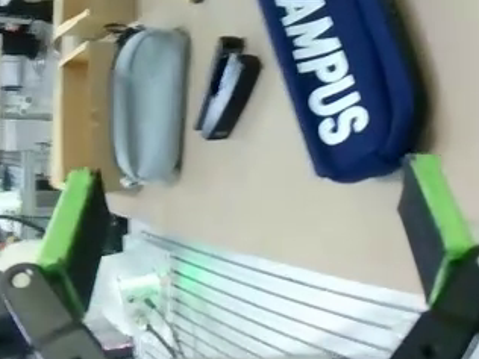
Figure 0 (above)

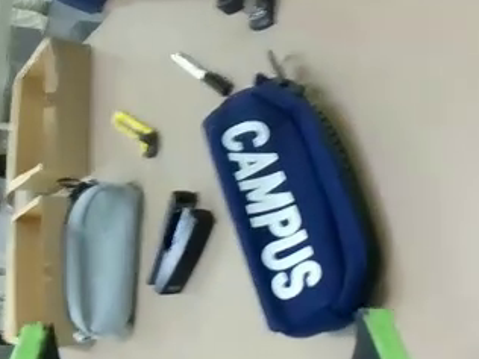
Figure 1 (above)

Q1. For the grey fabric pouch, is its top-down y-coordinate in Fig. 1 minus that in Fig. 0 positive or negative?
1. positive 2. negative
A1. 1. positive

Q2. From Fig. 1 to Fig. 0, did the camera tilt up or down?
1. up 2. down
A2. 2. down

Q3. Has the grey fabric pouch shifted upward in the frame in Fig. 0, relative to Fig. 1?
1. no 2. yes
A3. 2. yes

